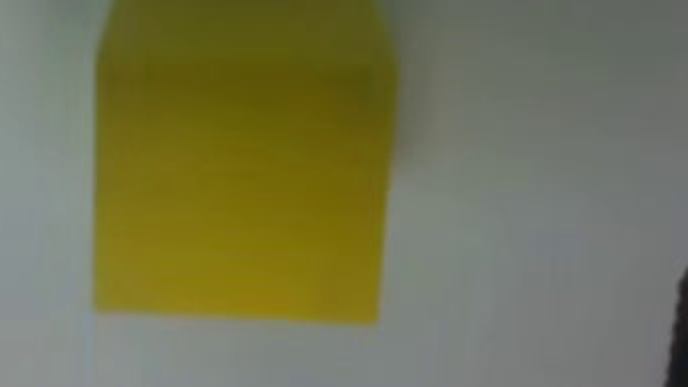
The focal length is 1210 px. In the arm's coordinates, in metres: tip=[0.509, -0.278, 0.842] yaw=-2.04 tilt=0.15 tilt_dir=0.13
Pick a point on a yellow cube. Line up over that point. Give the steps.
Yellow cube: at (244, 142)
Where the gripper would land: (202, 167)
Offset right in the picture ≈ 0.006 m
Offset up in the picture ≈ 0.004 m
Picture right, in the arm's axes = (cos(yaw), sin(yaw)) = (cos(-2.04), sin(-2.04)) = (-0.452, -0.892)
Picture up, in the arm's axes = (-sin(yaw), cos(yaw)) = (0.892, -0.452)
Move = offset right × picture right + offset up × picture up = 0.006 × (-0.452, -0.892) + 0.004 × (0.892, -0.452) = (0.001, -0.007) m
New position = tip + move = (0.509, -0.278) + (0.001, -0.007) = (0.510, -0.285) m
Distance to move = √(0.001² + (-0.007)²) = 0.007 m
Lined up before the move (within 0.02 m)? 0.007 < 0.02, so yes
